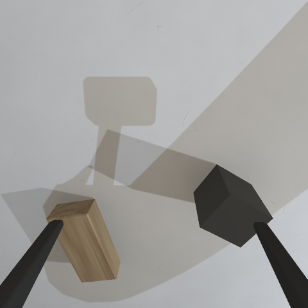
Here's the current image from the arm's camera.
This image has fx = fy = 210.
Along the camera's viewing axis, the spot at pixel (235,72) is 14.6 cm out.
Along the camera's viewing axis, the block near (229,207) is 14.4 cm out.
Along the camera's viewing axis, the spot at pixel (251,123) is 16.1 cm out.
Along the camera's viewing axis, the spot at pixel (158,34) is 13.9 cm out.
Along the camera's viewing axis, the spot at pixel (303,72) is 14.3 cm out.
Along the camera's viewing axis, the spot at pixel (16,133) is 17.8 cm out.
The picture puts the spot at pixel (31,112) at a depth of 16.9 cm.
